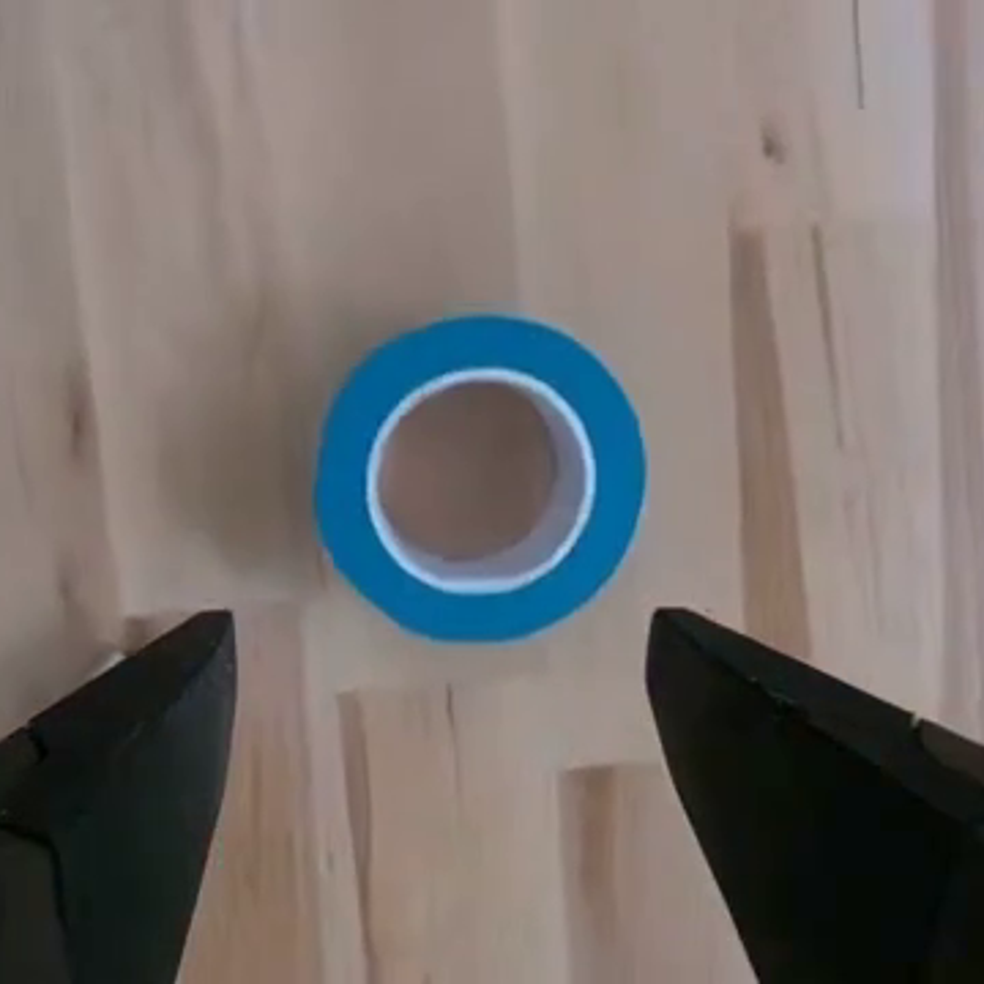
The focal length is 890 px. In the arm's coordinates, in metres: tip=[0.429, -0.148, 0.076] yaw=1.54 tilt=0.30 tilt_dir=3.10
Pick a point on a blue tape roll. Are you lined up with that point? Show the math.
Blue tape roll: at (485, 476)
Going straight down, the gripper lands at: (429, 573)
Gap right in the picture ≈ 0.013 m
Gap up in the picture ≈ 0.017 m
Picture right, in the arm's axes = (cos(yaw), sin(yaw)) = (cos(1.54), sin(1.54)) = (0.031, 1.000)
Picture up, in the arm's axes = (-sin(yaw), cos(yaw)) = (-1.000, 0.031)
Move = gap right × picture right + gap up × picture up = 0.013 × (0.031, 1.000) + 0.017 × (-1.000, 0.031) = (-0.017, 0.014) m
Target = tip + move = (0.429, -0.148) + (-0.017, 0.014) = (0.412, -0.134) m
Distance to move = √((-0.017)² + 0.014²) = 0.022 m
Lined up (within 0.02 m)? 0.022 ≥ 0.02, so no
